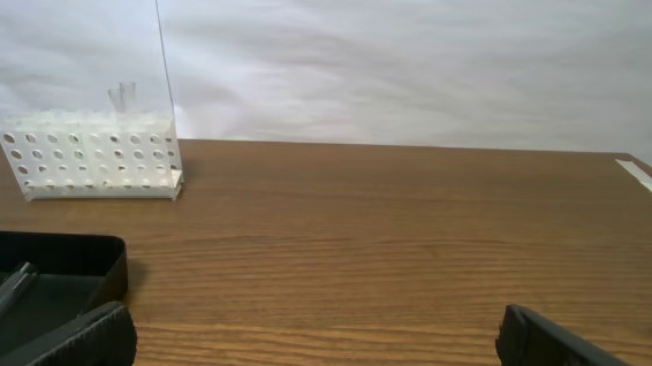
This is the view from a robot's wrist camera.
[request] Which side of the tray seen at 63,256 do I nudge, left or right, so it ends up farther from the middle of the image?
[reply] Right
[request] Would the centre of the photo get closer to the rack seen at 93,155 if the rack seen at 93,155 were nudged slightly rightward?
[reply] Yes
